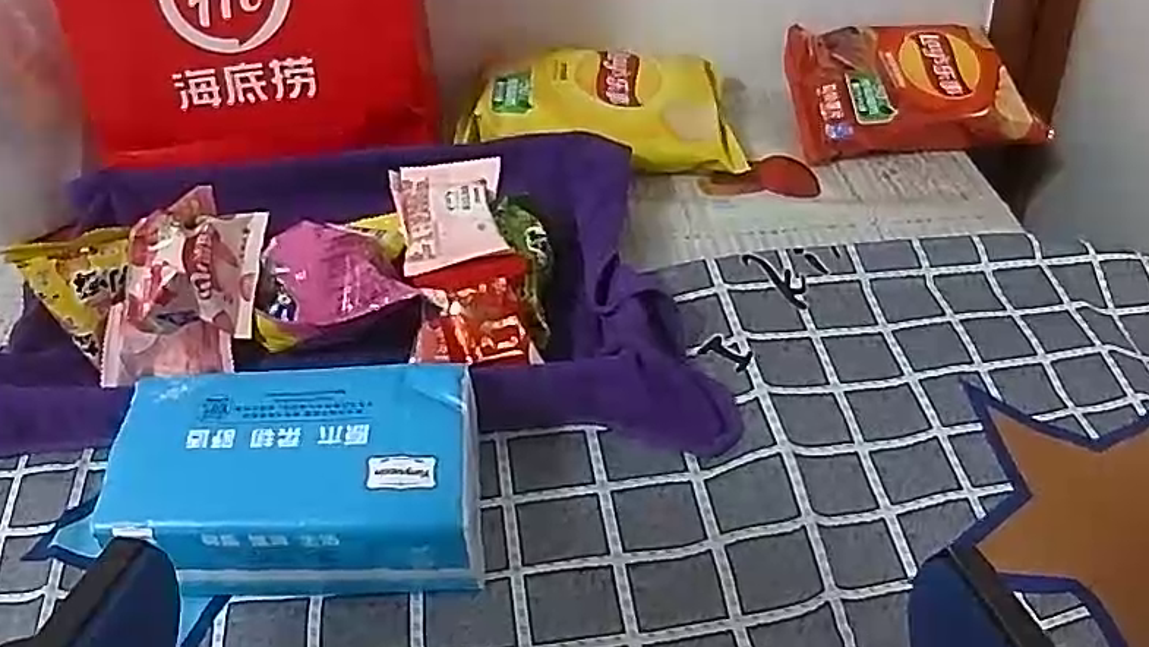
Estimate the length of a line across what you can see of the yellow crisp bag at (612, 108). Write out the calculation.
Physical size ≈ 16.4 cm
Edge pixels: (477, 99), (722, 117)
Size in the image = √((722 - 477)² + (117 - 99)²) = 246 px
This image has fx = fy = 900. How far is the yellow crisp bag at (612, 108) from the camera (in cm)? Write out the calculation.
Distance = focal length × physical size / size in the image = 900 × 16.4 / 246 = 60.0 cm
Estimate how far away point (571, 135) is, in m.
0.557
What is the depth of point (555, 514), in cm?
38.7
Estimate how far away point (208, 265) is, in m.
0.434
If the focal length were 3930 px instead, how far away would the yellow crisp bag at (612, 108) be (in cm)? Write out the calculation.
Distance = focal length × physical size / size in the image = 3930 × 16.4 / 246 = 262.0 cm
